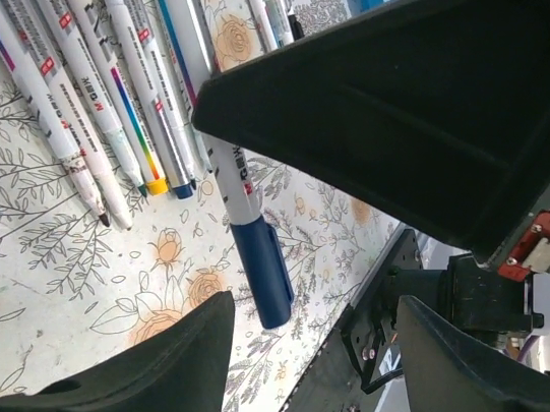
(1) What's the straight-line gap from fingertip to the yellow cap?
Solution: 12.7 cm.
(2) Looking at this frame, how far are the fingertips from the pen near (18, 61)?
Solution: 15.4 cm.
